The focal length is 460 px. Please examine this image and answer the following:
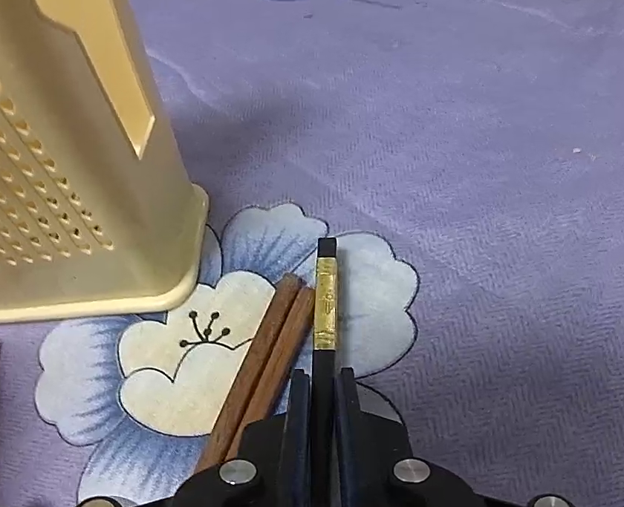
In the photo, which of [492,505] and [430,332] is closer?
[492,505]

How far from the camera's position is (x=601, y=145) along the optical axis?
17.3cm

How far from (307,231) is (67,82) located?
104 mm

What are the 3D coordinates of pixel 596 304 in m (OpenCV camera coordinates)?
(0.094, 0.017, 0.130)

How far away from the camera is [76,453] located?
131 millimetres

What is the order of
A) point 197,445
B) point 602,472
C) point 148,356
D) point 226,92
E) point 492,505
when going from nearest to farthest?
point 492,505 < point 602,472 < point 197,445 < point 148,356 < point 226,92

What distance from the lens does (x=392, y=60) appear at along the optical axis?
24.1 cm

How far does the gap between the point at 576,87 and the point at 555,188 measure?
0.08 meters

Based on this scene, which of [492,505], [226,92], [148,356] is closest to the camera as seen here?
[492,505]

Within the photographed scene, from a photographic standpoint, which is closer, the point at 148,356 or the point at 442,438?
the point at 442,438

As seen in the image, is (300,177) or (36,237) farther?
(300,177)

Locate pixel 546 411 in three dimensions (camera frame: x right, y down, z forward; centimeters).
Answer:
(6.8, 4.5, 11.4)

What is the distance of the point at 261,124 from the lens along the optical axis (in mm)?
222

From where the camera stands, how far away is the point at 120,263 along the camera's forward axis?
14.4 cm

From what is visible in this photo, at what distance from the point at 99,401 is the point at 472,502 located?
0.13 meters

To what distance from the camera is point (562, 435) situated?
0.356 feet

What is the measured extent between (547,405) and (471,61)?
0.626 feet

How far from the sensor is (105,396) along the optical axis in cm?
14.4

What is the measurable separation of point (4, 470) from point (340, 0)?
0.36 meters

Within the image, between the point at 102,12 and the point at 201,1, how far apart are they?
0.29 meters

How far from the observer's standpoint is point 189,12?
0.34 m

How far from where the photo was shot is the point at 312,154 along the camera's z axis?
20.1 cm

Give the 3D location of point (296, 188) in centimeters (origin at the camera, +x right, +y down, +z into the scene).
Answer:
(-0.7, -2.7, 18.9)
